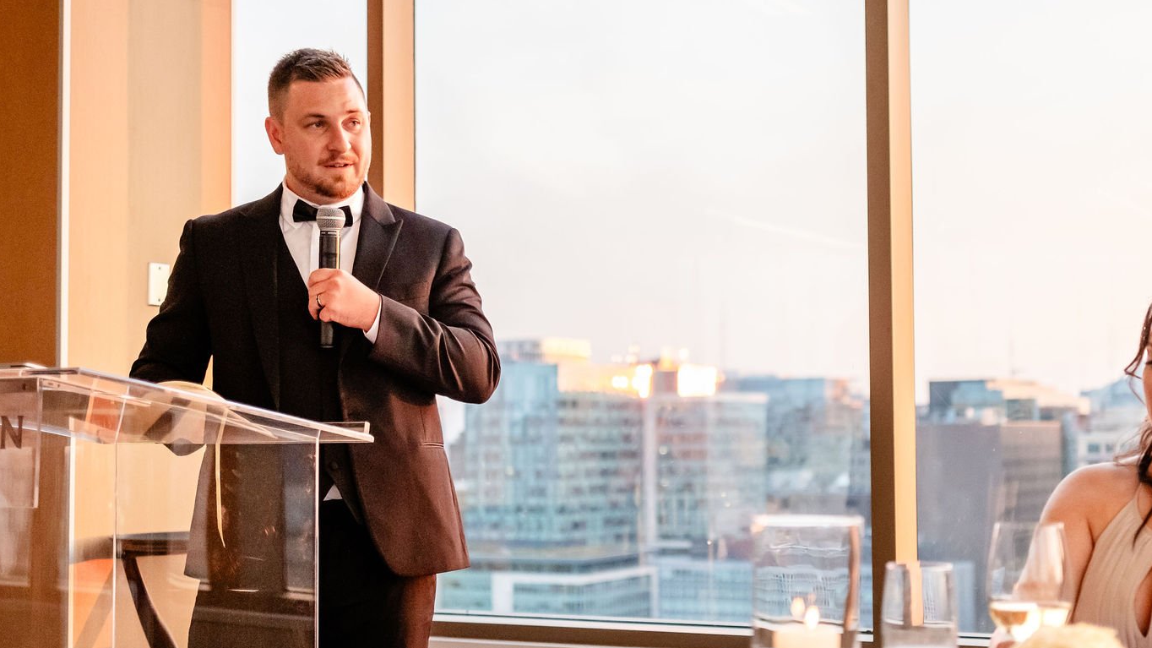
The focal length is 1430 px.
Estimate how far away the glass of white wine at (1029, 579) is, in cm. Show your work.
Endpoints: (1008, 521), (1019, 642)
True size ≈ 11.2 cm
Size in the image = √((1019 - 1008)² + (642 - 521)²) = 121 px
Distance = focal length · true size / size in the image = 1430 · 11.2 / 121 = 132.4 cm
